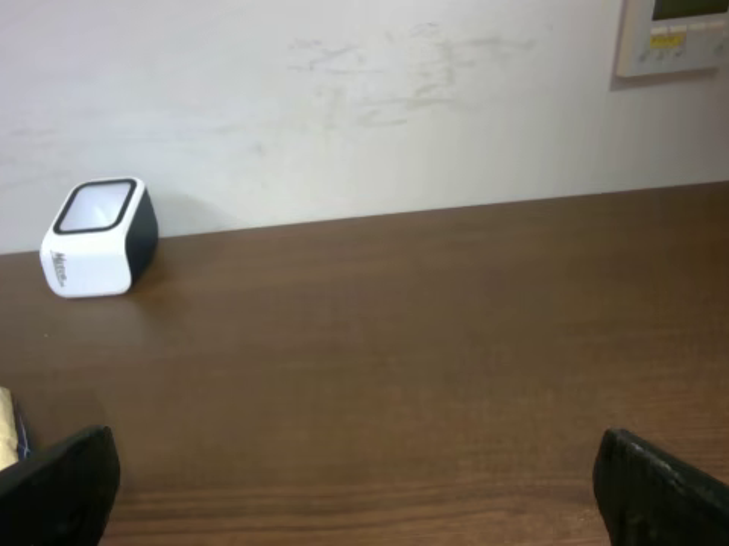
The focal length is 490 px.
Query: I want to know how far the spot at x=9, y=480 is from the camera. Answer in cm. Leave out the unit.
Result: 6.8
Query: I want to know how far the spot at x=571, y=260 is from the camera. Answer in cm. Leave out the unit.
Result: 49.8
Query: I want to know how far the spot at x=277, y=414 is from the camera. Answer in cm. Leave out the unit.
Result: 34.2
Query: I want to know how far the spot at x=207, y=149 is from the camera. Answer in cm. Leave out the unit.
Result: 58.3
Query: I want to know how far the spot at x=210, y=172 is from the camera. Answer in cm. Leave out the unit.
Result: 59.7
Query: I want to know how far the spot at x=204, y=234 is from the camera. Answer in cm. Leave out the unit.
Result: 62.6
